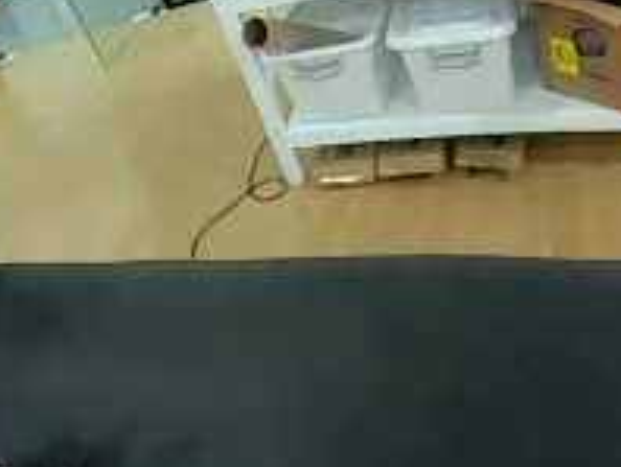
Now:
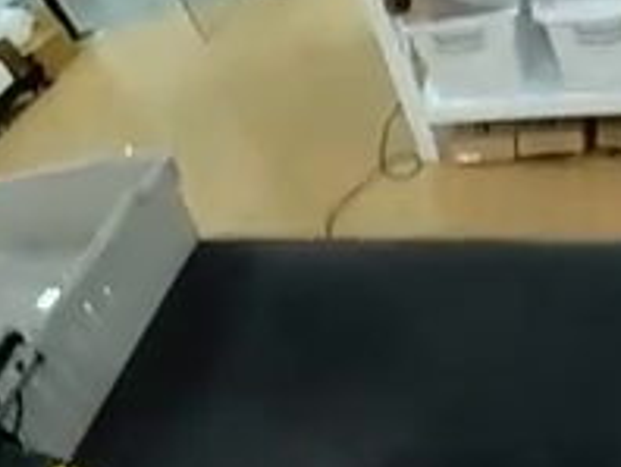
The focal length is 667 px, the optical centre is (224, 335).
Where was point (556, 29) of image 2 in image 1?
[410, 55]
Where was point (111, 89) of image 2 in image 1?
[16, 112]
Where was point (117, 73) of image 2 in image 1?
[23, 97]
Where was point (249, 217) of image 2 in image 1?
[124, 239]
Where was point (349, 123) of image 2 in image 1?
[225, 149]
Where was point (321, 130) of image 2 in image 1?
[199, 155]
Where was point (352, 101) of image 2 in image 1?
[231, 127]
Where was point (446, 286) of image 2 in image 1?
[128, 299]
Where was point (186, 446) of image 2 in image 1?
out of view
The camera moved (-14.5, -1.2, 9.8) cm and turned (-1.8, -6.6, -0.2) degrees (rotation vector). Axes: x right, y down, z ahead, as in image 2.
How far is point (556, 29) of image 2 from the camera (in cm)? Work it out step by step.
In image 1: (410, 55)
Lens distortion: too large to triangulate
Depth ≈ 124.1 cm
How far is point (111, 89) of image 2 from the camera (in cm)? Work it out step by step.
In image 1: (16, 112)
Lens distortion: too large to triangulate
Depth ≈ 321.6 cm
